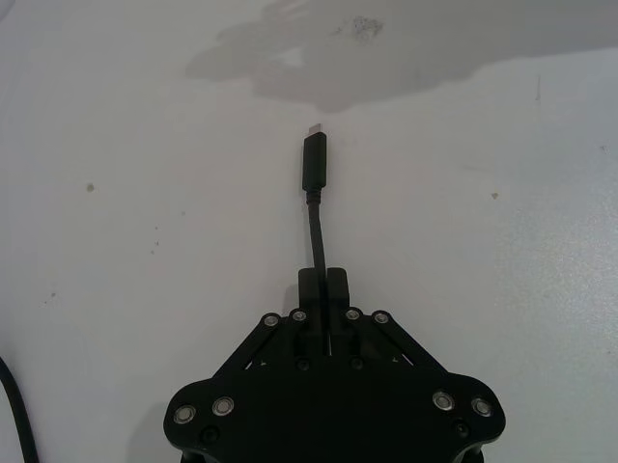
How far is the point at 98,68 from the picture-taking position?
0.277 metres

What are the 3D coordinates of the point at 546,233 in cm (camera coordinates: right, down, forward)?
(10.1, 0.0, 16.0)

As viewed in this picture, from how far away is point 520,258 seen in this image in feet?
0.526

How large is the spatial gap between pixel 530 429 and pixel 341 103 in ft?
0.569

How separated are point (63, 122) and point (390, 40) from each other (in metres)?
0.231

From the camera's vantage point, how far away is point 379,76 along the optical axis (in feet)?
0.678

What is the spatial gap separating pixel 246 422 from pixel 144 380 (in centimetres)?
12.6

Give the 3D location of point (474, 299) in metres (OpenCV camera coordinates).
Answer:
(0.071, 0.028, 0.161)

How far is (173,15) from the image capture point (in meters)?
0.269

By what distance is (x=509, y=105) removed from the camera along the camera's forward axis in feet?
0.594

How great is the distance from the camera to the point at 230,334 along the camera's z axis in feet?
0.618

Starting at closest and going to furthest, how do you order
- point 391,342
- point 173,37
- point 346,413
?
point 346,413, point 391,342, point 173,37

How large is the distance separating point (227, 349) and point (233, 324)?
1.2 centimetres

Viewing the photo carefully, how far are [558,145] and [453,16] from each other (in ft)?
0.300

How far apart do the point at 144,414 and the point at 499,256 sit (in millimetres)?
186

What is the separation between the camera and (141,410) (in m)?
0.191

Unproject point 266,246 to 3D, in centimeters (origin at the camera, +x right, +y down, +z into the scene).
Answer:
(-2.2, 0.7, 19.7)

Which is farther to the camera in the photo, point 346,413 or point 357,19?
point 357,19

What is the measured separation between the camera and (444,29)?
203mm

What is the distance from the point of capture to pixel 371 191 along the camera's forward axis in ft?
0.621

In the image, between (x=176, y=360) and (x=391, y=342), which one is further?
(x=176, y=360)

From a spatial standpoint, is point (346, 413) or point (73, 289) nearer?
point (346, 413)

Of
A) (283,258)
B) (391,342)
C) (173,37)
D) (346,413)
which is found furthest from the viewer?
(173,37)
